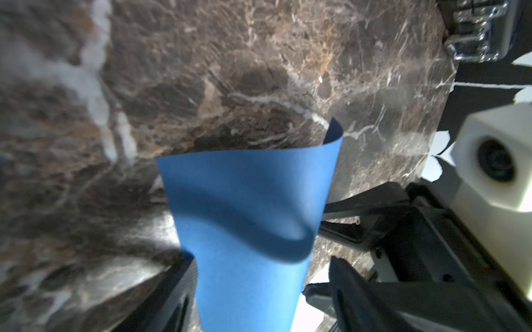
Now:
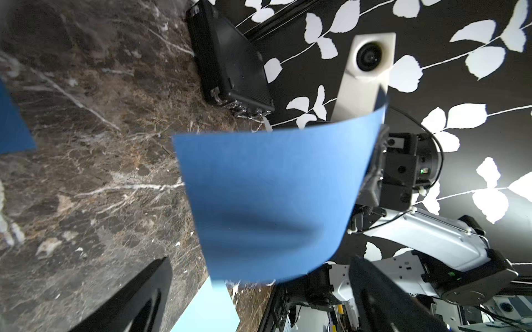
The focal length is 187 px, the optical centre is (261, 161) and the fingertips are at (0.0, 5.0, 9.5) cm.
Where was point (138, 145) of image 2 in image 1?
[338, 30]
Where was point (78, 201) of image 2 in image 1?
[231, 108]
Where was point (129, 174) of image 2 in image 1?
[308, 86]
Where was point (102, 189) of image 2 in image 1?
[268, 99]
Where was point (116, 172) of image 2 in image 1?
[295, 72]
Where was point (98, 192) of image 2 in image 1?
[262, 102]
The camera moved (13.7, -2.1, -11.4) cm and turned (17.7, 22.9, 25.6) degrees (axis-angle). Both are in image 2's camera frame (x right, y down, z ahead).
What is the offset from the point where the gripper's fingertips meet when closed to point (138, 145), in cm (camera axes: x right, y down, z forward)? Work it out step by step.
Match in image 1: (338, 30)
Lens distortion: small
Without the rotation = (338, 30) rotated by (-17.7, -22.9, -25.6) degrees = (215, 102)
Disparity in x = 215 - 138 = 77 px
Pixels from centre = 215 - 261 = -46 px
Depth = (focal length · move right - pixels from centre · move ahead) / disparity = (187 · 13.7 - (-46) · (-11.4)) / 77 = (2561.9 - 524.4) / 77 = 2037.5 / 77 = 26.5 cm
Right of the camera ≈ -17.4 cm
Down from the camera ≈ -2.1 cm
Offset = (right, down, depth) - fingertips = (-17.4, -2.1, 26.5) - (0.0, 5.0, 9.5) = (-17.4, -7.1, 17.0) cm
Would closing now pinch that exact spot? no
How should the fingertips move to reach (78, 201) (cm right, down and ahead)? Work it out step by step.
Match in image 1: (231, 108)
Lens distortion: small
Without the rotation = (231, 108) rotated by (-17.7, -22.9, -25.6) degrees = (138, 201)
Disparity in x = 138 - 78 = 60 px
Pixels from centre = 138 - 261 = -123 px
Depth = (focal length · move right - pixels from centre · move ahead) / disparity = (187 · 13.7 - (-123) · (-11.4)) / 60 = (2561.9 - 1402.2) / 60 = 1159.7 / 60 = 19.3 cm
Right of the camera ≈ -19.0 cm
Down from the camera ≈ 3.9 cm
Offset = (right, down, depth) - fingertips = (-19.0, 3.9, 19.3) - (0.0, 5.0, 9.5) = (-19.0, -1.1, 9.8) cm
Would closing now pinch that exact spot? no
